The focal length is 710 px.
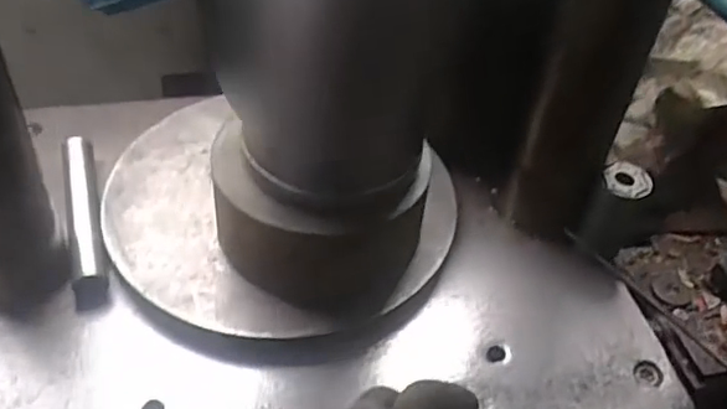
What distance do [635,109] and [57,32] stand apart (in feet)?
2.51

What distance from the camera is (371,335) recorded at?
489 mm

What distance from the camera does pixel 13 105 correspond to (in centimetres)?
41.0

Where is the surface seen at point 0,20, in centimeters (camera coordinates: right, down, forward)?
(-48.4, -24.6, 94.6)

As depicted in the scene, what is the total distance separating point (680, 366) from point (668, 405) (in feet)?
0.50

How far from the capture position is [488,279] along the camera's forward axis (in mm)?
523

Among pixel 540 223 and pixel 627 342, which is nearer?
pixel 627 342

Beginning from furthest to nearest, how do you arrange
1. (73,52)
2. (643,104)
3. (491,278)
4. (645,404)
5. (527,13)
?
(73,52)
(643,104)
(527,13)
(491,278)
(645,404)

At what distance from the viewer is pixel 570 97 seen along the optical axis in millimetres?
485

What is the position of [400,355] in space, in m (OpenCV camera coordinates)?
(0.025, 0.102, 0.479)

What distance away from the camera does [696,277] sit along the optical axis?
25.77 inches

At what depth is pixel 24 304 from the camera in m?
0.48

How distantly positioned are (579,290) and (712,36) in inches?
14.51

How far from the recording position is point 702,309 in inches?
24.67

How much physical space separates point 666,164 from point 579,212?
0.23 metres

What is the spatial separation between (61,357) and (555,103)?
371 mm

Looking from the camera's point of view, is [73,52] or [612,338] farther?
[73,52]

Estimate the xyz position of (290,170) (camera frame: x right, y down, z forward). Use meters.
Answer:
(-0.053, -0.025, 0.517)

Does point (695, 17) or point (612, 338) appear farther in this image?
point (695, 17)

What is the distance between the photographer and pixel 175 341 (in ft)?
1.56

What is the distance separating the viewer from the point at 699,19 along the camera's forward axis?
73.8 centimetres

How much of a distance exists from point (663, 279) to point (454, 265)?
0.770ft

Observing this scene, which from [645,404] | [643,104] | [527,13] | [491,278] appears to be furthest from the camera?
[643,104]
